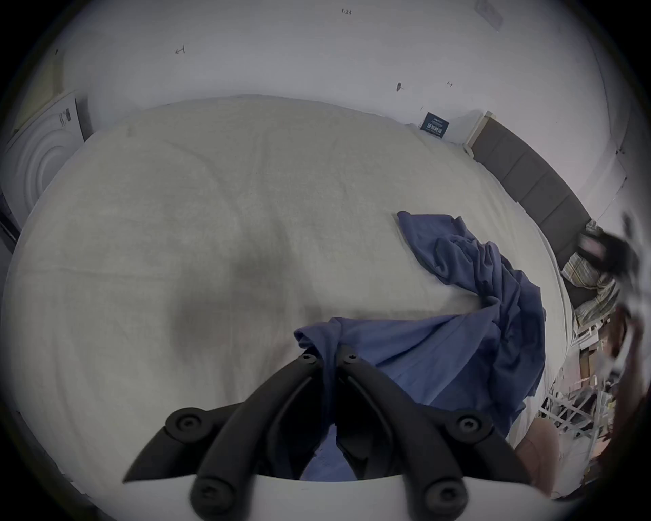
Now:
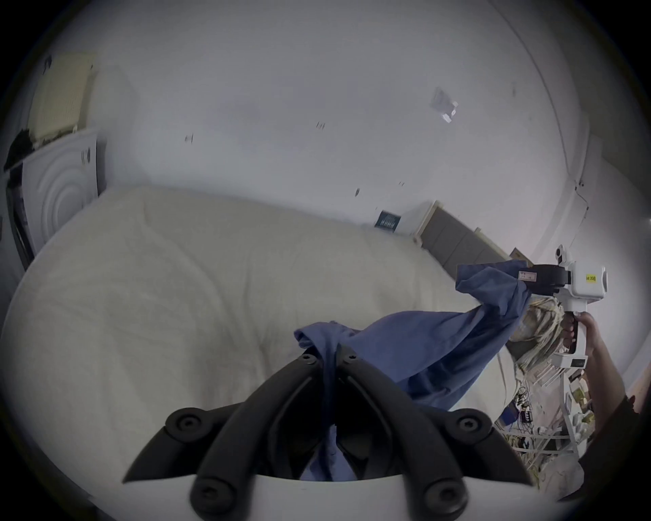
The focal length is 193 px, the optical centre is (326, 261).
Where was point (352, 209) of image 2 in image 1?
[393, 107]
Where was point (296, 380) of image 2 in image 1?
on the gripper
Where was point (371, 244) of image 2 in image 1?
[423, 143]
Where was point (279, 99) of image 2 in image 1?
out of view
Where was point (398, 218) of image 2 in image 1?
[445, 124]
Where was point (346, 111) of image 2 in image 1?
[377, 0]
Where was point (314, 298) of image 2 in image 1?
[376, 185]
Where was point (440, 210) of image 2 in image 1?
[493, 121]
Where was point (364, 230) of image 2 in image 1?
[411, 130]
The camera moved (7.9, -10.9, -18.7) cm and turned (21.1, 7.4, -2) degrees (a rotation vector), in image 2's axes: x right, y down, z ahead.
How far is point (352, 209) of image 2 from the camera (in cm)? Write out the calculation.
Same point in image 1: (393, 107)
Lens distortion: too large to triangulate
Estimated depth ≈ 116.8 cm
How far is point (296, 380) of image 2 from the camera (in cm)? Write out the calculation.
Same point in image 1: it moves with the camera, so can't triangulate
Estimated depth ≈ 7.3 cm
